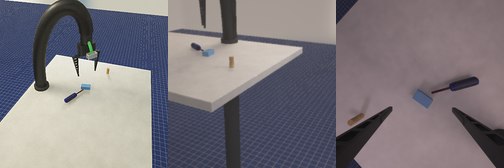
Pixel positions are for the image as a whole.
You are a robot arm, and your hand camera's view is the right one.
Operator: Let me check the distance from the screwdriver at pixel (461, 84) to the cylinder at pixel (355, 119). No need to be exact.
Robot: 318 millimeters.
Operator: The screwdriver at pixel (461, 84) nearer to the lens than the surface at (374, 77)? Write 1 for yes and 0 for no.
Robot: 1
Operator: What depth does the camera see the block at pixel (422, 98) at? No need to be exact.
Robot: 237 millimeters.
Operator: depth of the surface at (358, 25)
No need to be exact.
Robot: 246 millimeters.
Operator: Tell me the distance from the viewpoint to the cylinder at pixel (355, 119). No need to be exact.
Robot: 244 millimeters.
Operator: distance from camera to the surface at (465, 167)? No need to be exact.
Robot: 271 millimeters.
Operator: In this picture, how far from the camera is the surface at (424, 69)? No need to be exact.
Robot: 248 millimeters.
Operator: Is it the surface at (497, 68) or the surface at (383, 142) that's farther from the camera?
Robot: The surface at (383, 142).
